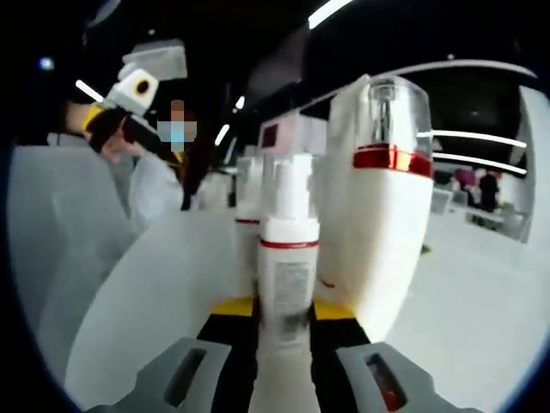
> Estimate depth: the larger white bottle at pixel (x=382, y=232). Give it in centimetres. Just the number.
7.3
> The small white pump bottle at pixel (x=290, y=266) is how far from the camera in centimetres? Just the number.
8.3
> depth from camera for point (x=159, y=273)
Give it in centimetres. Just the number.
16.7
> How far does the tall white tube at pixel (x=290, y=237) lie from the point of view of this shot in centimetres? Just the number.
8.0
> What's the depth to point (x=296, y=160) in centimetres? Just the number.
7.6
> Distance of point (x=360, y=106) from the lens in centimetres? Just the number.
9.6
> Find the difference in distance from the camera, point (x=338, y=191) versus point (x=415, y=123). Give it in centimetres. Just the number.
4.9
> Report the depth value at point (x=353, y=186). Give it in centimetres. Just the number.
9.2
